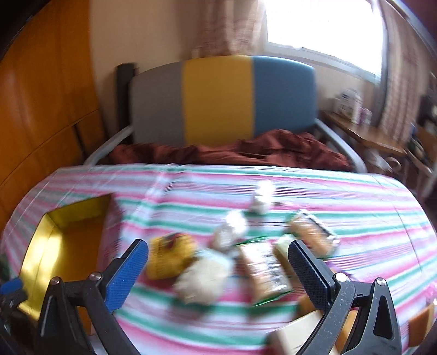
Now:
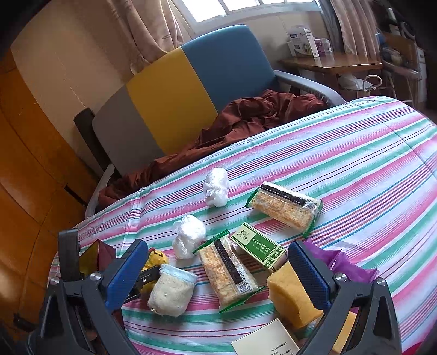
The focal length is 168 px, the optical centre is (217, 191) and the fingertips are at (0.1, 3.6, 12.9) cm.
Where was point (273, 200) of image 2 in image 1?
[307, 226]
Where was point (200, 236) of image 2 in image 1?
[239, 233]
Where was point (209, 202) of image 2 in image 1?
[252, 207]
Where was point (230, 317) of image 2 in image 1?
[257, 312]
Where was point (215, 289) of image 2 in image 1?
[252, 284]
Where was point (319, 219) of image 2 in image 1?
[335, 251]
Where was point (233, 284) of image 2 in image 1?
[273, 281]
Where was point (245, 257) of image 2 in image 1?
[283, 263]
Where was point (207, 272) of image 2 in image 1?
[246, 267]
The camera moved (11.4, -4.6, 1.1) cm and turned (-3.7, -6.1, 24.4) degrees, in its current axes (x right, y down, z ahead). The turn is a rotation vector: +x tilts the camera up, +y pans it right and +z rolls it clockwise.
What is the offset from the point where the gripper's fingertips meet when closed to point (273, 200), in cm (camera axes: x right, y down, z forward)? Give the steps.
Match in image 1: (307, 226)
Lens distortion: too large to triangulate
Depth ≈ 23.1 cm
Right of the camera ≈ 8.0 cm
Down from the camera ≈ 1.4 cm
From the fingertips = (right, down, depth) − fingertips = (8.0, 1.4, 23.1) − (0.1, 3.6, 12.9) = (7.9, -2.2, 10.2) cm
Between the fingers? no
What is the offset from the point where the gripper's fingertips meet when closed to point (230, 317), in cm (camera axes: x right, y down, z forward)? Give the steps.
Match in image 1: (257, 312)
Lens distortion: too large to triangulate
Depth ≈ 16.4 cm
Right of the camera ≈ 1.6 cm
Down from the camera ≈ 15.6 cm
From the fingertips = (right, down, depth) − fingertips = (1.6, 15.6, 16.4) − (0.1, 3.6, 12.9) = (1.5, 12.0, 3.5) cm
Between the fingers? no
